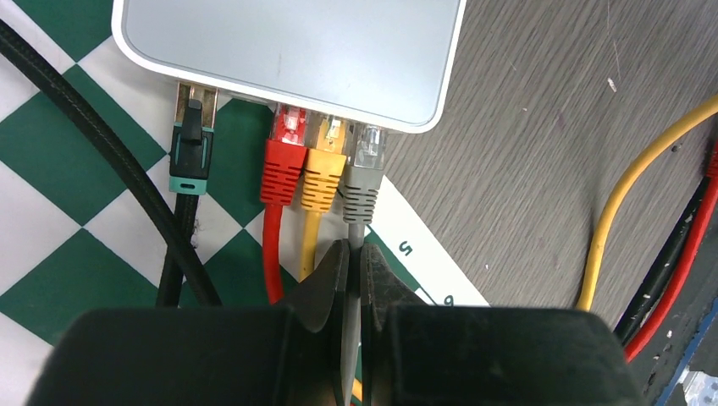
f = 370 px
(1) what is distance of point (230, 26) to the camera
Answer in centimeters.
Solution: about 10.5cm
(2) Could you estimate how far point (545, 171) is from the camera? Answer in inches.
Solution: about 7.0in
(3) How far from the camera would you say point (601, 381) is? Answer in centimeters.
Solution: about 3.0cm
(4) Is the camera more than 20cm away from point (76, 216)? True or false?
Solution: false
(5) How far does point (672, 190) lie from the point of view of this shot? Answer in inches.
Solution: about 8.3in
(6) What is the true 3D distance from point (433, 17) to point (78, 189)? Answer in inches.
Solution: about 5.1in
